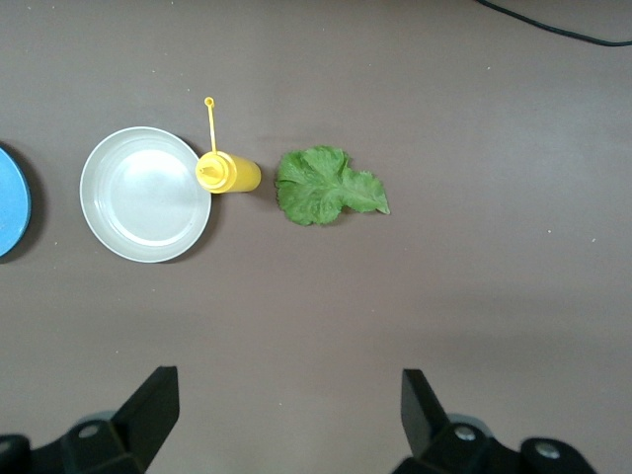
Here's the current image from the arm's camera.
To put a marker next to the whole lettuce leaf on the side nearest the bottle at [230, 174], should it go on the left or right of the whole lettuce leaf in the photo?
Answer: Left.
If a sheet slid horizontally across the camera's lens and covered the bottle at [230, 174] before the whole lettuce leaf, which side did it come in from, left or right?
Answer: Left.
